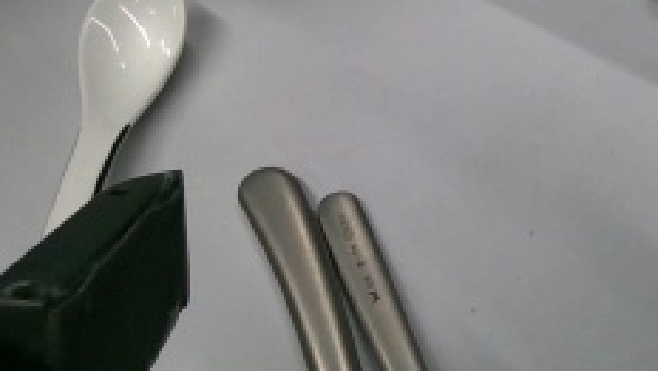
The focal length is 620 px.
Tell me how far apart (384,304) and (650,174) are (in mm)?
79

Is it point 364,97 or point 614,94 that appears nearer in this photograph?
point 614,94

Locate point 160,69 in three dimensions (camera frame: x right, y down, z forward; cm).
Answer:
(-5.8, -4.0, 21.4)

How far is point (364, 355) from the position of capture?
0.496 feet

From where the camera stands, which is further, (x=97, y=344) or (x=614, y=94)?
(x=614, y=94)

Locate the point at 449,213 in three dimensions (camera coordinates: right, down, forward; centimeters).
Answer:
(3.3, 0.8, 16.7)

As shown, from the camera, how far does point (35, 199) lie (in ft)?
0.686

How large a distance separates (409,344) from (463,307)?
0.017 m

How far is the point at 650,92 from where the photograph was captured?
17.3 centimetres

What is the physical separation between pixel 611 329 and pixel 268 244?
0.295 ft

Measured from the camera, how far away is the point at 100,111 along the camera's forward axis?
8.17 inches

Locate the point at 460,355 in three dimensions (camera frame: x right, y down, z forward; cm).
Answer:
(3.1, 4.0, 14.5)

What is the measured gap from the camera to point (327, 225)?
0.564 feet

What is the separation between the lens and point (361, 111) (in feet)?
0.644

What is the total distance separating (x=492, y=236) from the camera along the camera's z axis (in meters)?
0.160

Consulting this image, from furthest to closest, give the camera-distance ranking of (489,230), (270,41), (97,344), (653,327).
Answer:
(270,41)
(489,230)
(653,327)
(97,344)

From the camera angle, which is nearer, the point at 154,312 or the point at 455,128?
the point at 154,312

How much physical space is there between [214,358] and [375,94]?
0.094m

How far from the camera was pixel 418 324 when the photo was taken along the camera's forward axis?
0.500ft

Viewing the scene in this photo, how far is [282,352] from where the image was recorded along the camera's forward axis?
0.515ft

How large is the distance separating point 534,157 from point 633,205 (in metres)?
0.029

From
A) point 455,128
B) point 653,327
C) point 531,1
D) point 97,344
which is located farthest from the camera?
point 531,1

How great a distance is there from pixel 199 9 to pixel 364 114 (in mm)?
95
